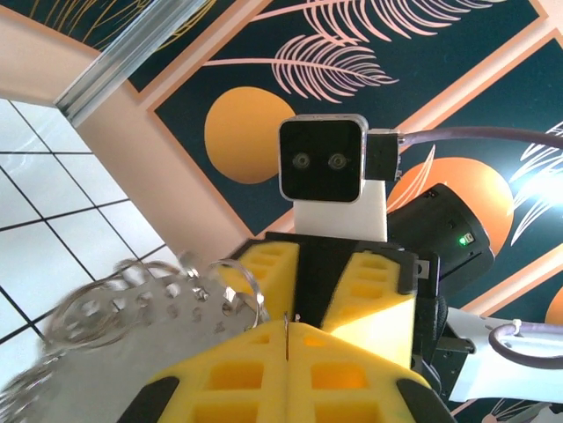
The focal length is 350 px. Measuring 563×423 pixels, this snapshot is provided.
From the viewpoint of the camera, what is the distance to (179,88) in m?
0.650

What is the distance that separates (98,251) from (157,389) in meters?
0.452

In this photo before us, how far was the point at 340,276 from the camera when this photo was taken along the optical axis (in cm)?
17.4

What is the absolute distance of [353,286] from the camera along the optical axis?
0.402 feet

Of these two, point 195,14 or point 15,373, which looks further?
point 195,14

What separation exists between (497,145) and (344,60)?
30.8 cm

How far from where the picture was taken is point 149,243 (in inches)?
22.40

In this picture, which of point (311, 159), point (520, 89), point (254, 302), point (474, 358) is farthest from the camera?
point (520, 89)

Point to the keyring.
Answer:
[236, 284]

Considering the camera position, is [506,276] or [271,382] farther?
[506,276]

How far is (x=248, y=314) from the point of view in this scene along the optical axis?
4.31 inches

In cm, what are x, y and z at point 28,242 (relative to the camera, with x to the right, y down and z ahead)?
(-27.4, 3.2, 37.5)

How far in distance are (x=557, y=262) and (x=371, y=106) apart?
0.444 meters

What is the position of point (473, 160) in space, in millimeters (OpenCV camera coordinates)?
(345, -94, 615)

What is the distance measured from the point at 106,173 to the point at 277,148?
0.993 ft

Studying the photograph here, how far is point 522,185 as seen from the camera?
2.012ft

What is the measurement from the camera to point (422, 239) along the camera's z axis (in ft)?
0.757

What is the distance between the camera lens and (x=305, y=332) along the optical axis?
83mm
